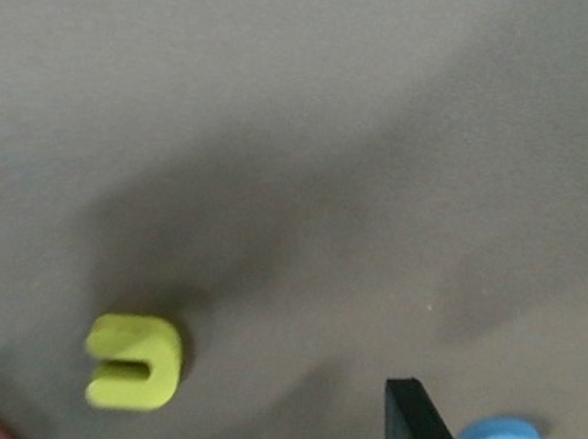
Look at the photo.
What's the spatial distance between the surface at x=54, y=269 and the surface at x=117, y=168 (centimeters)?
About 3.4cm.

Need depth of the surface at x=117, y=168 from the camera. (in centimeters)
It's roughly 16.9cm from the lens.

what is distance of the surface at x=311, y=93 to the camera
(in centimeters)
Estimated at 16.5cm.

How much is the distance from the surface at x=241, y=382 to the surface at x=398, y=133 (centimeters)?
About 8.1cm apart.

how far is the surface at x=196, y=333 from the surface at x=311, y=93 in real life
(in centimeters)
Just about 7.2cm.

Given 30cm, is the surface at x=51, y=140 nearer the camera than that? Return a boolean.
true

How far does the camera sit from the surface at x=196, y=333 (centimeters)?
I'd say 18.5cm.

